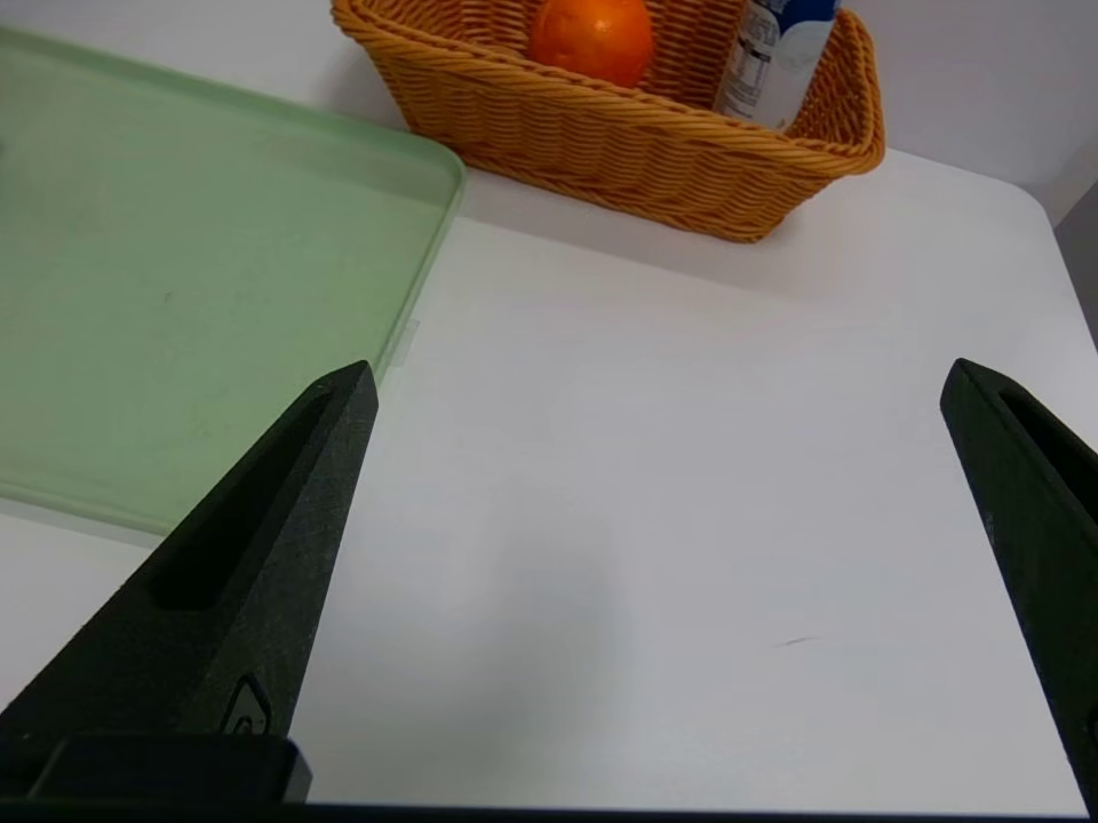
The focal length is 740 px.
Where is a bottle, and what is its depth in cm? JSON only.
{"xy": [782, 38], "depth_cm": 39.1}
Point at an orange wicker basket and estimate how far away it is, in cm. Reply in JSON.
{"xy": [599, 141], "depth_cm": 39.6}
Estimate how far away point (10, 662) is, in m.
0.243
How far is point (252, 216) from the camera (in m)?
0.382
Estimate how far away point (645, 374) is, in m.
0.374
